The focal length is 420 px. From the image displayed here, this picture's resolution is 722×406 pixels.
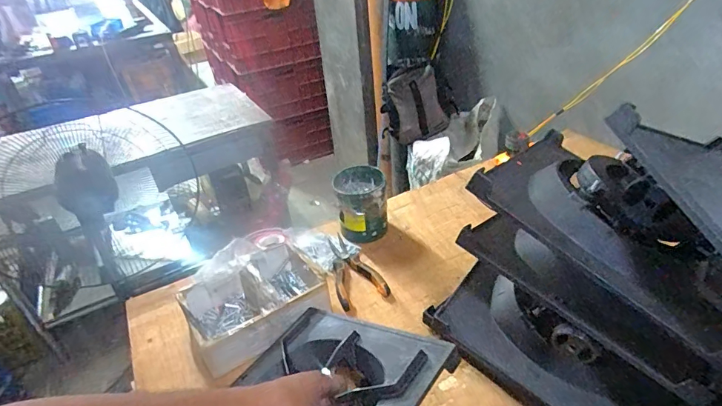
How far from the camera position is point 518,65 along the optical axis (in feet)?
4.348

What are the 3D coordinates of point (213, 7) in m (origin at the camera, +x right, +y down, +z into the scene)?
(-0.838, -1.113, 2.404)

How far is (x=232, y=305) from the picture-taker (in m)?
0.764

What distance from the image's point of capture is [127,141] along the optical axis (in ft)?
5.191

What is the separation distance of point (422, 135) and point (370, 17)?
0.610 m

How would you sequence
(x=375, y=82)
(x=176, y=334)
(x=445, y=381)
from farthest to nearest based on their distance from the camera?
1. (x=375, y=82)
2. (x=176, y=334)
3. (x=445, y=381)

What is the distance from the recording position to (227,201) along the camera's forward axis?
207.9cm

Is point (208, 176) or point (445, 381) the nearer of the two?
point (445, 381)

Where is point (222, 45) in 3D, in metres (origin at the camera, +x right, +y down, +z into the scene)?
(-0.864, -0.985, 2.639)

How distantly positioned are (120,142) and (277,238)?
104.7 cm

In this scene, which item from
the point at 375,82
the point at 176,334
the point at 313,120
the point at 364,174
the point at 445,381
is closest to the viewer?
the point at 445,381

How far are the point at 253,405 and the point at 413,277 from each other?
43.0cm

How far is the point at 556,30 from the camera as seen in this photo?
1188 mm

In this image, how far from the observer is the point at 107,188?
1.029 m

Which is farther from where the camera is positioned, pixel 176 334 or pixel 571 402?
pixel 176 334

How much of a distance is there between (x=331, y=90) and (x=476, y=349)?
1971 mm

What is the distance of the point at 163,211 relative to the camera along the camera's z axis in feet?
6.660

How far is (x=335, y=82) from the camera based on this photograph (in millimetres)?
2263

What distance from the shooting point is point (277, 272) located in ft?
2.672

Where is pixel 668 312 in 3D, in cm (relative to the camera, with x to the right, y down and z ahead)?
(31.0, 11.0, 42.5)

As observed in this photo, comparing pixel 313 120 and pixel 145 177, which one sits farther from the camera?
pixel 313 120

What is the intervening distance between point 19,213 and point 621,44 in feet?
7.301

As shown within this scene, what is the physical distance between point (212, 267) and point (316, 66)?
6.705 feet
